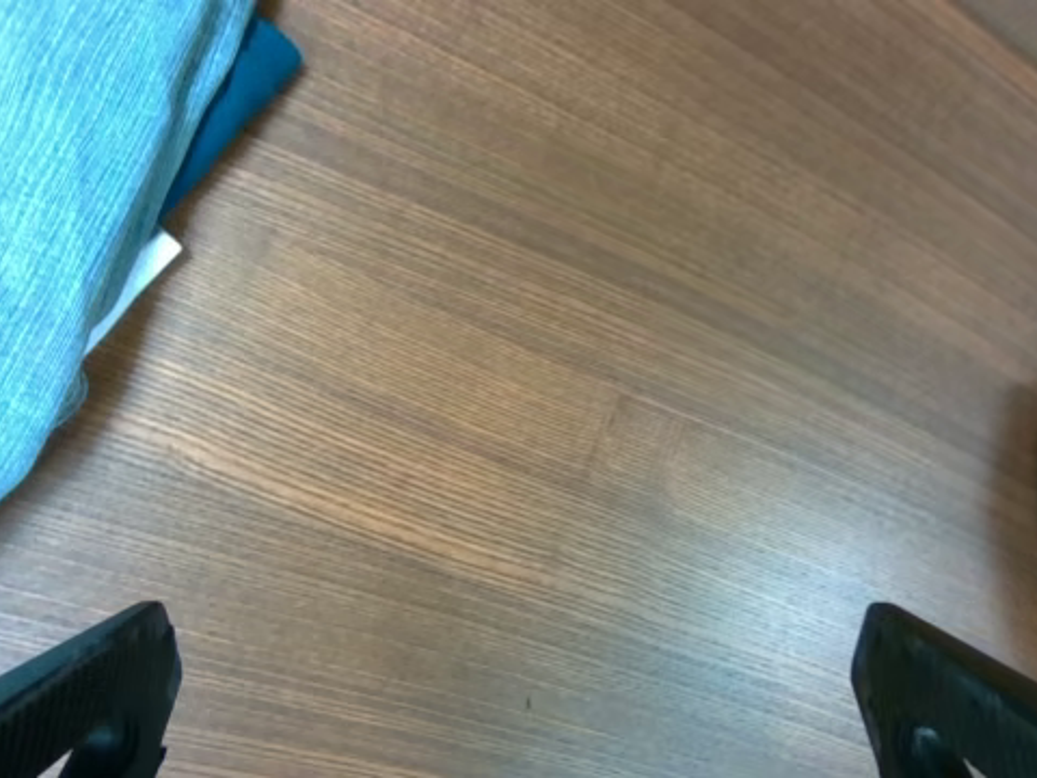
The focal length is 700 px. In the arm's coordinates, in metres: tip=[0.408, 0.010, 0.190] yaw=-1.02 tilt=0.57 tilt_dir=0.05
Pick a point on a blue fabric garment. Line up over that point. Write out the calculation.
Blue fabric garment: at (18, 106)
Going straight down, the gripper lands at: (373, 490)
Offset right in the picture ≈ -0.120 m
Offset up in the picture ≈ 0.129 m
Picture right, in the arm's axes = (cos(yaw), sin(yaw)) = (cos(-1.02), sin(-1.02)) = (0.523, -0.852)
Picture up, in the arm's axes = (-sin(yaw), cos(yaw)) = (0.852, 0.523)
Move = offset right × picture right + offset up × picture up = -0.120 × (0.523, -0.852) + 0.129 × (0.852, 0.523) = (0.047, 0.170) m
Target = tip + move = (0.408, 0.010) + (0.047, 0.170) = (0.455, 0.180) m
Distance to move = √(0.047² + 0.170²) = 0.176 m
Lined up already (within 0.02 m)? 0.176 ≥ 0.02, so no
